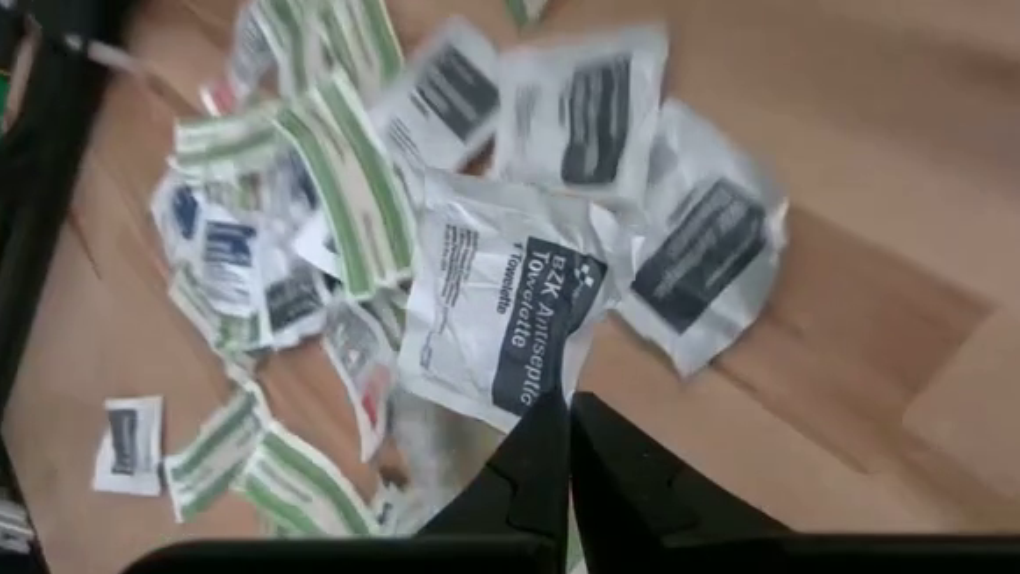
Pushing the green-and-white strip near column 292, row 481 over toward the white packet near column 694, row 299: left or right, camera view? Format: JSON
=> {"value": "right"}
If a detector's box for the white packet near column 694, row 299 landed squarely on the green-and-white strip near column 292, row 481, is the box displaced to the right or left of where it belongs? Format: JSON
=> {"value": "left"}
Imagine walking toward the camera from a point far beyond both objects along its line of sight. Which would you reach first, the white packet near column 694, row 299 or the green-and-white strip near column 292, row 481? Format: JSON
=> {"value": "the green-and-white strip"}
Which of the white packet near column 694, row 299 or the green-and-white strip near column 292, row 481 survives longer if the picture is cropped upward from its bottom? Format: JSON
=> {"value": "the white packet"}
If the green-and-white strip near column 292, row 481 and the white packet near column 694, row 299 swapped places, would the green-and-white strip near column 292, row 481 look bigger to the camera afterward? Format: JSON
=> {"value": "yes"}
